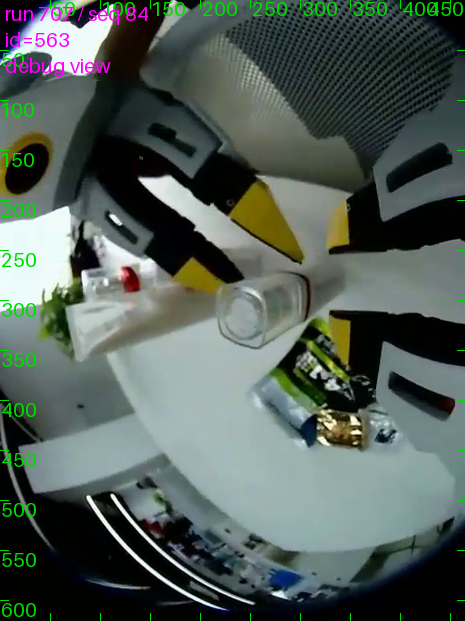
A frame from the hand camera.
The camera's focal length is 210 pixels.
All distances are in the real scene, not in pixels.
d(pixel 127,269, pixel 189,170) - 12.8 centimeters
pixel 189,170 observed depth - 7.5 centimeters
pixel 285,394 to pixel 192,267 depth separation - 12.5 centimeters
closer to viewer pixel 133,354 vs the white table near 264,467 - The white table near 264,467
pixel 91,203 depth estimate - 8.7 centimeters
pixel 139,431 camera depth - 222.2 centimeters
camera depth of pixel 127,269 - 17.4 centimeters
